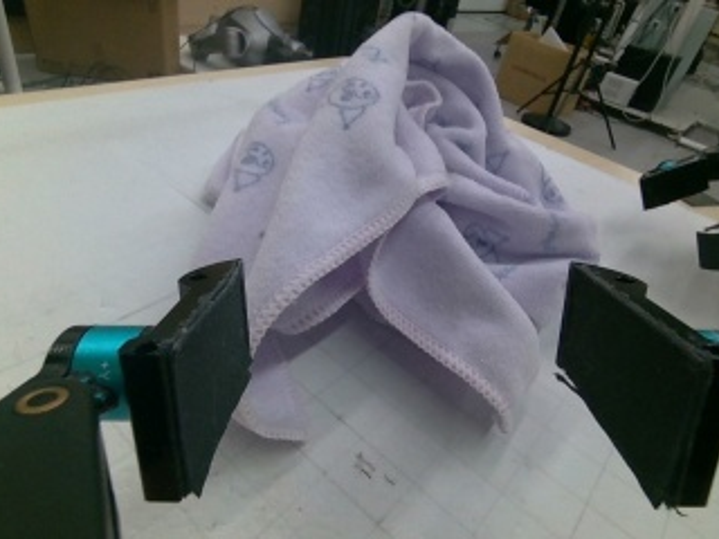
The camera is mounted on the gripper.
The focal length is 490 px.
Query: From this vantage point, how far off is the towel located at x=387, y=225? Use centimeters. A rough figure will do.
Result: Its depth is about 17 centimeters.
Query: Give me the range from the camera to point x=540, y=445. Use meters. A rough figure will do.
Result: It's 0.19 meters away.
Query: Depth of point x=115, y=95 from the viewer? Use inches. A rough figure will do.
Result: I'd estimate 15 inches.
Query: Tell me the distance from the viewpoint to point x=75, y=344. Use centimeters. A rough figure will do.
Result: Roughly 8 centimeters.
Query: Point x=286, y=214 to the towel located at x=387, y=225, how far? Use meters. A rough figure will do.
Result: 0.03 meters or so.
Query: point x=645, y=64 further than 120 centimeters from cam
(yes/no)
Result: yes
